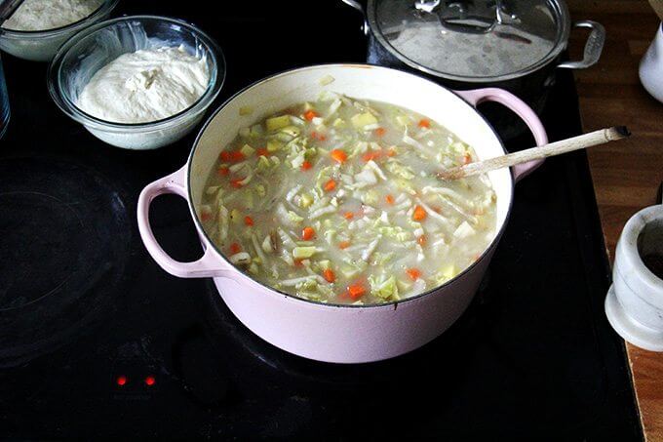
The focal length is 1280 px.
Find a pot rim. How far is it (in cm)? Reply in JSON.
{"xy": [327, 303], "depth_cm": 104.7}
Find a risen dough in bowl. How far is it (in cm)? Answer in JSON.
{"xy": [145, 86], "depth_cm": 128.2}
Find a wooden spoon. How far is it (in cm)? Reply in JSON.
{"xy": [535, 153], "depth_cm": 110.9}
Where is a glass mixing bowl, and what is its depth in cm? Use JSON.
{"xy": [110, 49], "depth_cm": 134.8}
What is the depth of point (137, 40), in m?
1.358
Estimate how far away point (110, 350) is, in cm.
117.3
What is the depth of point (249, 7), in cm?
143.2
